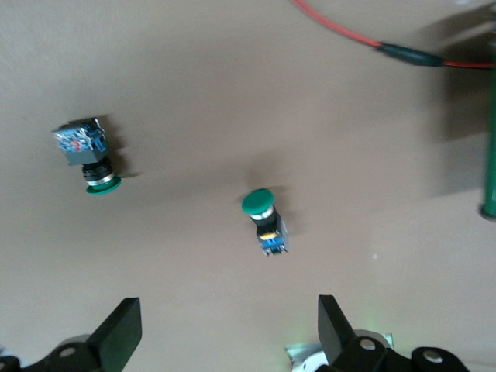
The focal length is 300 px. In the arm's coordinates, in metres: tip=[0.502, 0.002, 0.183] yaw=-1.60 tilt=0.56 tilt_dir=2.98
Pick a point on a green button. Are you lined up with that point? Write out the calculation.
Green button: pixel (259, 201)
Where the gripper would land: (253, 140)
Gap right in the picture ≈ 0.007 m
Gap up in the picture ≈ -0.063 m
Picture right, in the arm's axes = (cos(yaw), sin(yaw)) = (cos(-1.60), sin(-1.60)) = (-0.029, -1.000)
Picture up, in the arm's axes = (-sin(yaw), cos(yaw)) = (1.000, -0.029)
Move = gap right · picture right + gap up · picture up = 0.007 · (-0.029, -1.000) + (-0.063) · (1.000, -0.029) = (-0.063, -0.005) m
Target = tip + move = (0.502, 0.002) + (-0.063, -0.005) = (0.439, -0.003) m
Distance to move = √((-0.063)² + (-0.005)²) = 0.063 m
Lined up (within 0.02 m)? 0.063 ≥ 0.02, so no
